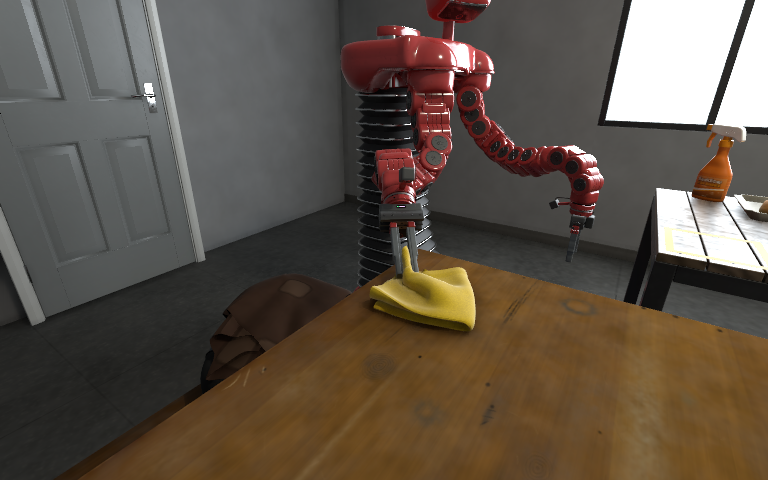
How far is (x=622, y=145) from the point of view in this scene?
2327 mm

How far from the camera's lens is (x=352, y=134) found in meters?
3.460

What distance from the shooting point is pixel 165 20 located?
81.94 inches

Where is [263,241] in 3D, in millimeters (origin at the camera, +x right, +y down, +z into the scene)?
(-898, 11, 2776)

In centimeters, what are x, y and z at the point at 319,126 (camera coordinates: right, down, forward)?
(-56.2, -98.9, 324.7)

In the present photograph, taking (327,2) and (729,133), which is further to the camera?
(327,2)

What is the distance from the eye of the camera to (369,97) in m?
1.323

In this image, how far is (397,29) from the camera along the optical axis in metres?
1.267

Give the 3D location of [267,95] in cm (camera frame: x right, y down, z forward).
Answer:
(-85.7, -106.3, 273.9)

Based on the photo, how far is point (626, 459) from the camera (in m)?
0.349

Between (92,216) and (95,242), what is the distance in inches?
5.43

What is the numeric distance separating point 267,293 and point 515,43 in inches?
96.17

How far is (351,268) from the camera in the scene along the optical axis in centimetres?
237.3

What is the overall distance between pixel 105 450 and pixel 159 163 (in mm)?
1824

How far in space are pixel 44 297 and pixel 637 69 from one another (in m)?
3.449

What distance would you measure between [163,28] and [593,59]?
8.265 ft

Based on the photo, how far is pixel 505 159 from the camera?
1.319 meters

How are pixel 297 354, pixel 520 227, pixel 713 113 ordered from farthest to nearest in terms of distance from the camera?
1. pixel 520 227
2. pixel 713 113
3. pixel 297 354

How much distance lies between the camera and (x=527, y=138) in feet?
8.607

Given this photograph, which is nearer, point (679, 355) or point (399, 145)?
point (679, 355)

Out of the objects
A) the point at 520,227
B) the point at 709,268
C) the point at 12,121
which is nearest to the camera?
the point at 709,268

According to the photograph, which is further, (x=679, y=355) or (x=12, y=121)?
(x=12, y=121)

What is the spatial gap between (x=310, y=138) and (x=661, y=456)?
316.2 centimetres
